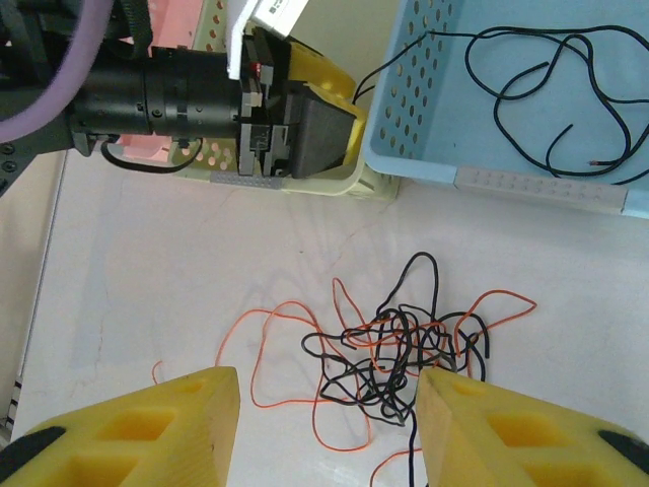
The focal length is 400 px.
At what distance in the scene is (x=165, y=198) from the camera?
50.1 cm

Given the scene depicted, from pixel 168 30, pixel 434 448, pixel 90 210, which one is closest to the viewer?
pixel 434 448

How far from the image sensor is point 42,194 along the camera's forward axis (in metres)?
0.73

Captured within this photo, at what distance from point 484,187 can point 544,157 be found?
0.09 metres

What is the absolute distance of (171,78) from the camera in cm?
24.4

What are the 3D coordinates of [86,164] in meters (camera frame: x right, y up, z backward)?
(-0.374, 0.125, -0.627)

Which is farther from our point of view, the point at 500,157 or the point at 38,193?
the point at 38,193

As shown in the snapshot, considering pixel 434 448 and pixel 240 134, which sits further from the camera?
pixel 240 134

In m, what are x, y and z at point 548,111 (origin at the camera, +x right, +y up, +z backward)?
(0.157, 0.092, -0.275)

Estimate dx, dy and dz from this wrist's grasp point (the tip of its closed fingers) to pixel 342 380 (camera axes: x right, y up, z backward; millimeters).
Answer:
(15, -81, -239)

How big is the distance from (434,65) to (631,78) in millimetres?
127

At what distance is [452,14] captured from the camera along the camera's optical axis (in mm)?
309

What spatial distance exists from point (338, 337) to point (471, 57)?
9.75 inches

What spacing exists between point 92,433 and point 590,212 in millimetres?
291

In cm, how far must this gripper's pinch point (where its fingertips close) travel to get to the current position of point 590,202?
16.5

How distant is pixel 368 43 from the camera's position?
14.32 inches

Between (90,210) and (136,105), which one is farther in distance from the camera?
(90,210)

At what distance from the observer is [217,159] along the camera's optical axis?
0.39 metres

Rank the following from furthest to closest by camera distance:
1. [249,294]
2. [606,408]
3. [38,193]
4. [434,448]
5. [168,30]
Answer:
[38,193]
[168,30]
[249,294]
[606,408]
[434,448]

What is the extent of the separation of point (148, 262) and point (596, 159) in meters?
0.47

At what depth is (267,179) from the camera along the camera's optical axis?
301 millimetres

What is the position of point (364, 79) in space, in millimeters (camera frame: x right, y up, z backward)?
(37, 143, -348)

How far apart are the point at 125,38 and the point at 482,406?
265mm

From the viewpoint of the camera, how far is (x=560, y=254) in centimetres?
26.2

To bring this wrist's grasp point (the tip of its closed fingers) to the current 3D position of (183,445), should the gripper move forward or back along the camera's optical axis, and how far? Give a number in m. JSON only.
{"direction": "back", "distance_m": 0.033}

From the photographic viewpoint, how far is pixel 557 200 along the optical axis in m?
0.20

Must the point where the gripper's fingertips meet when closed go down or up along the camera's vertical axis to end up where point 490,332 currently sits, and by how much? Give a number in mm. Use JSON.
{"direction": "down", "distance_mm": 28}
